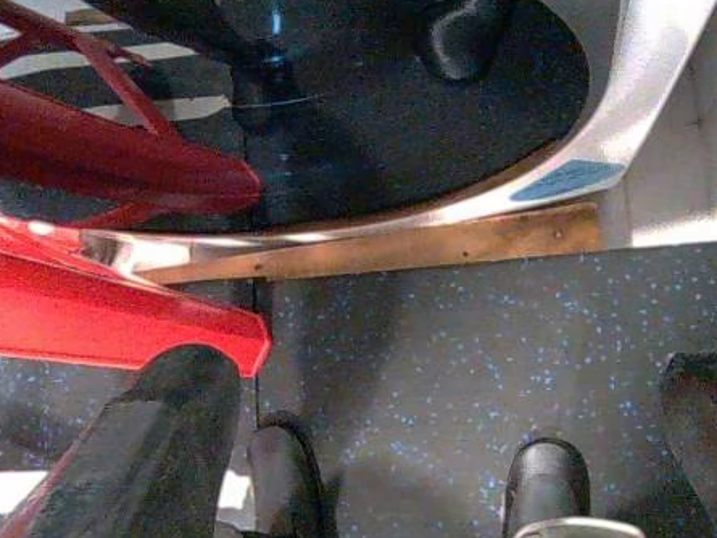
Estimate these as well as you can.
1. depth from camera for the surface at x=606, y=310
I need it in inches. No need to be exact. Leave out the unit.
24
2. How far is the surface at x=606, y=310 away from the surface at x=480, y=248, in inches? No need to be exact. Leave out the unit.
6
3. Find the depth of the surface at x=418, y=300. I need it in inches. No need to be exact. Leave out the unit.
26
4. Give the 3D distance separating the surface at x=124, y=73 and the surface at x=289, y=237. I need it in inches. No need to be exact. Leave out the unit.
9
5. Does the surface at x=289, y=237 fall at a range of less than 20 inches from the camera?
No
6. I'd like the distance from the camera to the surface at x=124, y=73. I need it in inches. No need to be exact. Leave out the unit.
23
